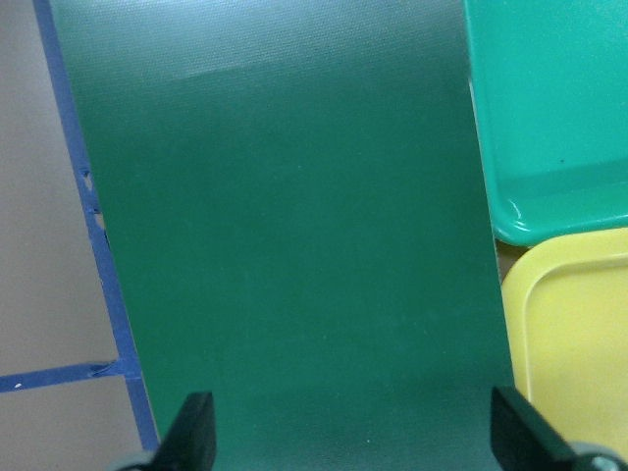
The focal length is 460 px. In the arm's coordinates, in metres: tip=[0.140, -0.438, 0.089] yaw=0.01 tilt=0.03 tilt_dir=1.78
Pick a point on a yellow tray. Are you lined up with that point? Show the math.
Yellow tray: at (565, 289)
Going straight down, the gripper lands at: (345, 372)
Offset right in the picture ≈ 0.124 m
Offset up in the picture ≈ 0.018 m
Picture right, in the arm's axes = (cos(yaw), sin(yaw)) = (cos(0.01), sin(0.01)) = (1.000, 0.010)
Picture up, in the arm's axes = (-sin(yaw), cos(yaw)) = (-0.010, 1.000)
Move = offset right × picture right + offset up × picture up = 0.124 × (1.000, 0.010) + 0.018 × (-0.010, 1.000) = (0.124, 0.019) m
Goal = tip + move = (0.140, -0.438) + (0.124, 0.019) = (0.264, -0.419) m
Length of the move = √(0.124² + 0.019²) = 0.125 m
Lined up (within 0.02 m)? 0.125 ≥ 0.02, so no
